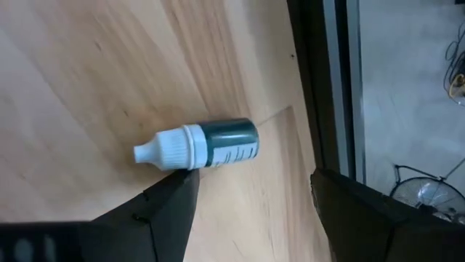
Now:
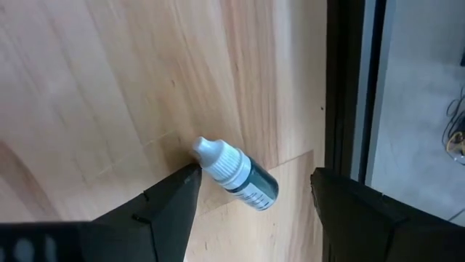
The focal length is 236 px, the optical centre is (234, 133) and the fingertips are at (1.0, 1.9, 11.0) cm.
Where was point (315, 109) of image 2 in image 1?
[284, 59]
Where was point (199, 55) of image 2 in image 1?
[122, 8]
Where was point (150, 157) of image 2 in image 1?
[96, 138]
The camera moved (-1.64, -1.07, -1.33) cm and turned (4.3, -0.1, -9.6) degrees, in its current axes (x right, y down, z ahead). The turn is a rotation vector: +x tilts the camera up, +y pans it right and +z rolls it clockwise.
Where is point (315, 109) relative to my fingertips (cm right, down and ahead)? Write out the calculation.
Match in image 1: (284, 59)
Lens distortion: small
Without the rotation = (284, 59) rotated by (-4.3, 0.1, 9.6) degrees = (293, 87)
Parallax in x = 293 - 315 = -22 px
Pixels from centre = 293 - 234 = 59 px
Depth = (focal length * move right - pixels from centre * move ahead) / parallax = (236 * (-1.64) - 59 * (-1.33)) / (-22) = (-387.04 - (-78.47)) / (-22) = -308.57 / (-22) = 14.0 cm
Right of the camera = (x - centre x) * depth / focal length = (315 - 234) * 14.0 / 236 = 4.8 cm
Down from the camera = (y - centre y) * depth / focal length = (109 - 133) * 14.0 / 236 = -1.4 cm
Offset = (right, down, depth) - fingertips = (4.8, -1.4, 14.0) - (1.0, 1.9, 11.0) = (3.8, -3.3, 3.0) cm
Between the fingers? no
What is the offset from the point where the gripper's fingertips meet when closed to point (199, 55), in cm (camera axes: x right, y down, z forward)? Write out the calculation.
Match in image 1: (122, 8)
Lens distortion: small
Without the rotation = (122, 8) rotated by (-4.3, 0.1, 9.6) degrees = (147, 14)
Parallax in x = 147 - 199 = -52 px
Pixels from centre = 147 - 234 = -87 px
Depth = (focal length * move right - pixels from centre * move ahead) / parallax = (236 * (-1.64) - (-87) * (-1.33)) / (-52) = (-387.04 - 115.71) / (-52) = -502.75 / (-52) = 9.7 cm
Right of the camera = (x - centre x) * depth / focal length = (199 - 234) * 9.7 / 236 = -1.4 cm
Down from the camera = (y - centre y) * depth / focal length = (55 - 133) * 9.7 / 236 = -3.2 cm
Offset = (right, down, depth) - fingertips = (-1.4, -3.2, 9.7) - (1.0, 1.9, 11.0) = (-2.4, -5.1, -1.3) cm
Between the fingers? no
